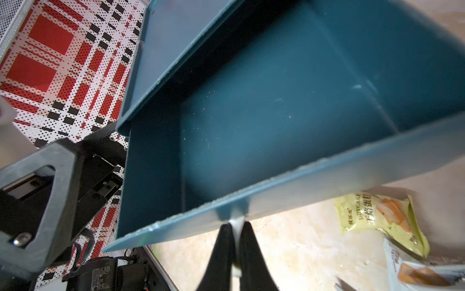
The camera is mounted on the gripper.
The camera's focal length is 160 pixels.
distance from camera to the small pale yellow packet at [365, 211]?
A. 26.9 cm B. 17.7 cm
B
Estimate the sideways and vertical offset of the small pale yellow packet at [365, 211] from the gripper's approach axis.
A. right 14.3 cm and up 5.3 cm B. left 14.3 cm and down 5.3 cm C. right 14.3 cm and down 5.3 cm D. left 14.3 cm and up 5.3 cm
C
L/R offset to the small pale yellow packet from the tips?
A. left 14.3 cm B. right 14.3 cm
B
